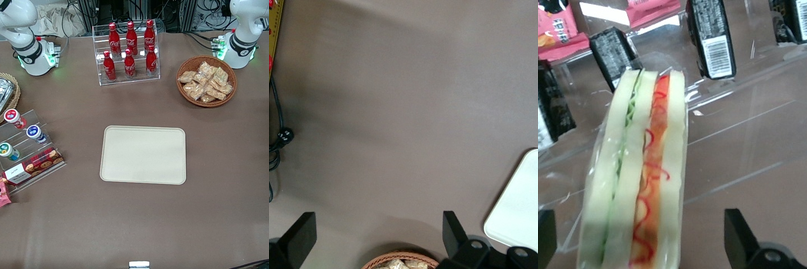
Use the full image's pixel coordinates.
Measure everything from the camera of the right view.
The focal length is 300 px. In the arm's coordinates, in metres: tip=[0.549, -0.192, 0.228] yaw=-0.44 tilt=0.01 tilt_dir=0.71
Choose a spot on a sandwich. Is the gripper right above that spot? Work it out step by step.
Sandwich: pixel (639, 188)
Going straight down, the gripper lands at: (643, 209)
Offset right in the image ≈ -0.002 m
Offset up in the image ≈ 0.009 m
Image right, in the arm's axes = (cos(yaw), sin(yaw)) = (cos(-0.44), sin(-0.44)) = (0.905, -0.426)
Image up, in the arm's axes = (-sin(yaw), cos(yaw)) = (0.426, 0.905)
Move = offset right * image right + offset up * image up = -0.002 * (0.905, -0.426) + 0.009 * (0.426, 0.905) = (0.002, 0.009) m
New position = tip + move = (0.549, -0.192) + (0.002, 0.009) = (0.551, -0.183) m
Distance to move = sqrt(0.002^2 + 0.009^2) = 0.009 m
Lined up (within 0.02 m)? 0.009 < 0.02, so yes
